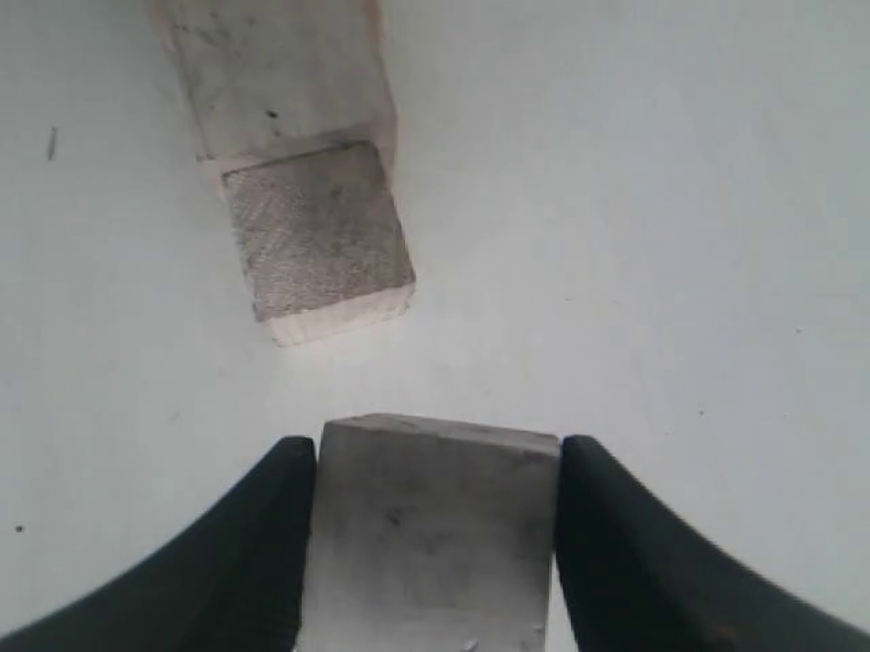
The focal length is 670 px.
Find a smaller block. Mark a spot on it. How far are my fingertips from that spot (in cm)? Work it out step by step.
Where the fingertips would meet: at (429, 477), depth ≈ 12.0 cm
Smaller block: at (316, 220), depth ≈ 20.4 cm
Forward = object depth − fingertip depth = 20.4 − 12.0 = 8.4 cm
Right of the fingertips ≈ -3.5 cm
Down from the fingertips ≈ -5.6 cm
Distance = √(forward² + right² + down²) = √(8.4² + (-3.5)² + (-5.6)²) = 10.7 cm
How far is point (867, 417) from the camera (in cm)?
25.6
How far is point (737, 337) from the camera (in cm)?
26.0
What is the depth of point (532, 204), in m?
0.266
